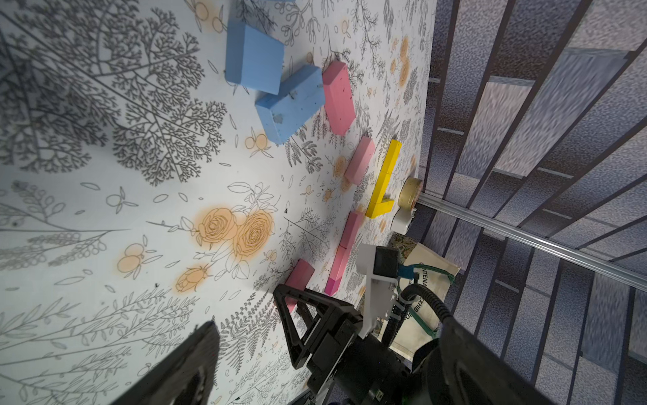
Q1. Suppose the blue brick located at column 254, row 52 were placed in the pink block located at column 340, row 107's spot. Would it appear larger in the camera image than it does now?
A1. No.

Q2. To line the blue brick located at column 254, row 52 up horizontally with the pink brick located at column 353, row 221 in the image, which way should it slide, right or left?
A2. Right.

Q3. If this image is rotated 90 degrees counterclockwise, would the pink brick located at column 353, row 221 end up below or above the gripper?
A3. Above.

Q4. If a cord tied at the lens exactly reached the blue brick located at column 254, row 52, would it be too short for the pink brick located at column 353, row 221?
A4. Yes.

